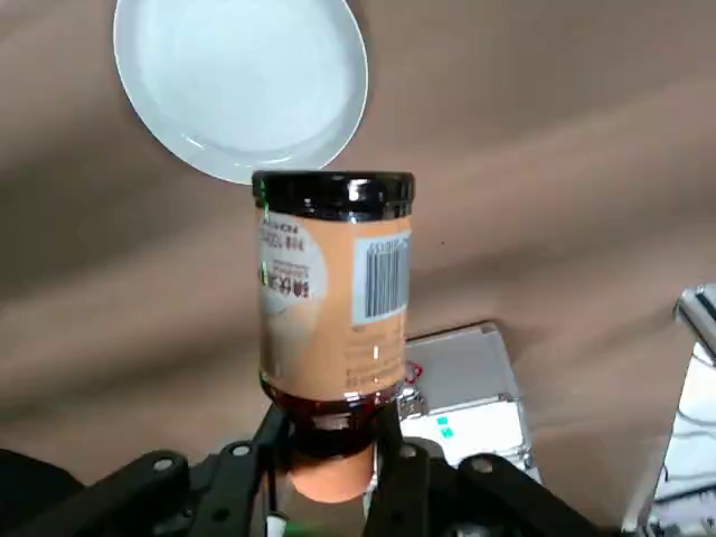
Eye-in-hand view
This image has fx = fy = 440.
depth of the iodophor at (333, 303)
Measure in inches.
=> 4.2 inches
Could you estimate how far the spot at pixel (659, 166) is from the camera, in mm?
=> 418 millimeters
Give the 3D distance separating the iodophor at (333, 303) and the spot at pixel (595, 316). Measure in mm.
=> 577 millimeters
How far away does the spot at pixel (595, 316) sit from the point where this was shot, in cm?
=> 58.2 centimeters
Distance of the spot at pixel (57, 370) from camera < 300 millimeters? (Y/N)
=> N
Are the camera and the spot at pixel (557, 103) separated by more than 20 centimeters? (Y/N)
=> Y
